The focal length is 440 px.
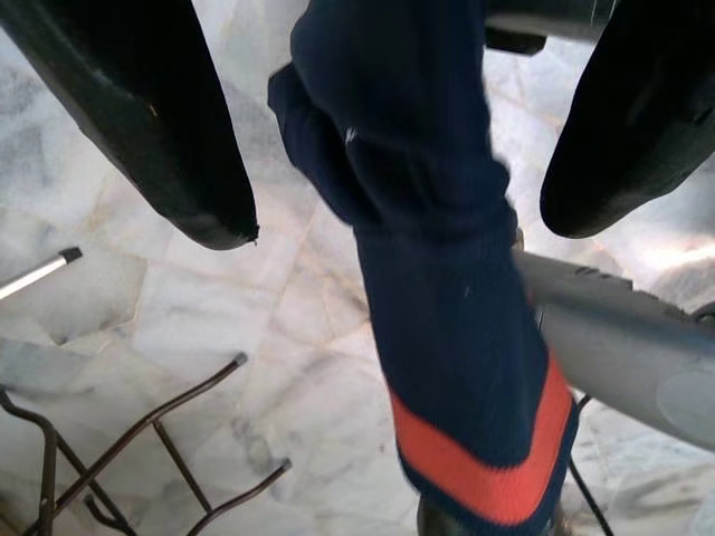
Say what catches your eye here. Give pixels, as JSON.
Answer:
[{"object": "red-cuffed navy sleeve", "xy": [437, 257]}]

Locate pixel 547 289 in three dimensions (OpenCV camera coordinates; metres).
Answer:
(0.137, 0.009, 0.316)

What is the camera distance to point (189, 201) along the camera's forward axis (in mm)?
73

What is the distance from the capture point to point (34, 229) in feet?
2.741

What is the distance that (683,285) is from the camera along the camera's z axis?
38.38 inches

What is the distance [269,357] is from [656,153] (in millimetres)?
1029

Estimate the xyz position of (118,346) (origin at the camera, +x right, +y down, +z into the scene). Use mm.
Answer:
(-520, 153, 968)

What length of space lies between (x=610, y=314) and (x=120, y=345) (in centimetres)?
97.0

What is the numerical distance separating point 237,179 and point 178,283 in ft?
2.918

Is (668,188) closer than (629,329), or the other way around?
(668,188)

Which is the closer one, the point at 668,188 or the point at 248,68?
the point at 668,188

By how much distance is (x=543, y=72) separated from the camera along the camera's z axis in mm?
742

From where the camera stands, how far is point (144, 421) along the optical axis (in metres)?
0.919

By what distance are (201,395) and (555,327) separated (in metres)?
0.969

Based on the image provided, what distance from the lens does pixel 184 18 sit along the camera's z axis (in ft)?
0.211

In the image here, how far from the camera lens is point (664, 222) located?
2.937 feet

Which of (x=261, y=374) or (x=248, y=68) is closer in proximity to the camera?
(x=248, y=68)

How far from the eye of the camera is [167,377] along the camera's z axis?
3.364ft
